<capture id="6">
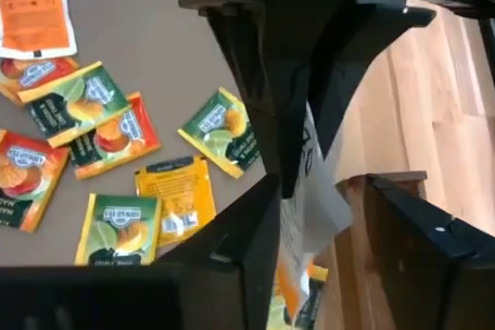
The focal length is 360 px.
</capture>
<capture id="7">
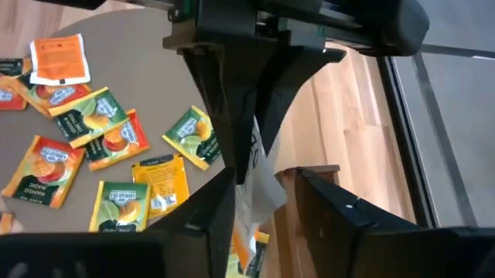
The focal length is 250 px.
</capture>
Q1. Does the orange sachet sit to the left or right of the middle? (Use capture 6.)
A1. Left.

